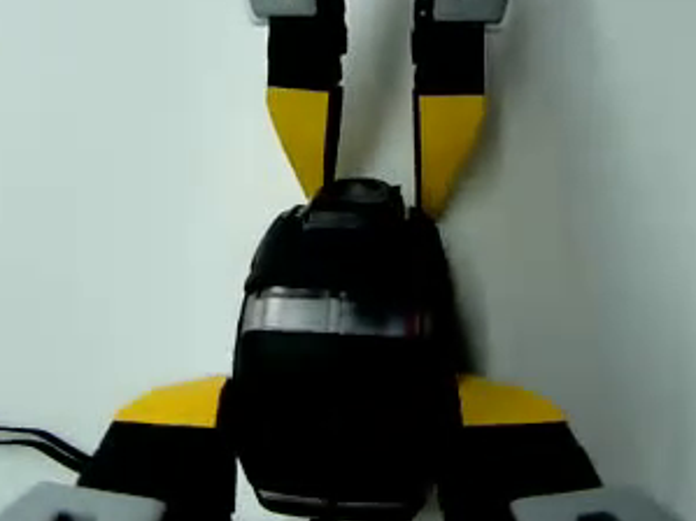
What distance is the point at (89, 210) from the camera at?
7.7 in from the camera.
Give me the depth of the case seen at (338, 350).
That's 3.3 in.
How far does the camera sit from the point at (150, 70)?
About 8.3 in from the camera.
